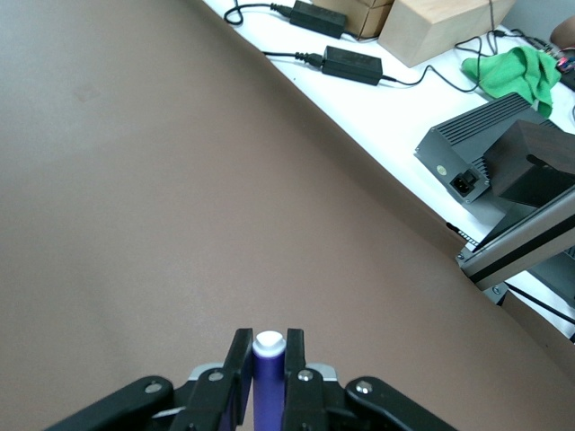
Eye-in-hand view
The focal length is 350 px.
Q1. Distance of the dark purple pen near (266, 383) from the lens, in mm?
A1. Around 143 mm

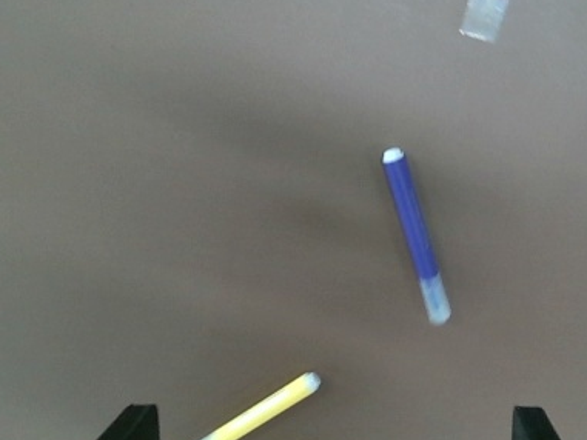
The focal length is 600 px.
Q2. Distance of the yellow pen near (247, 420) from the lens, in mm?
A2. Around 485 mm

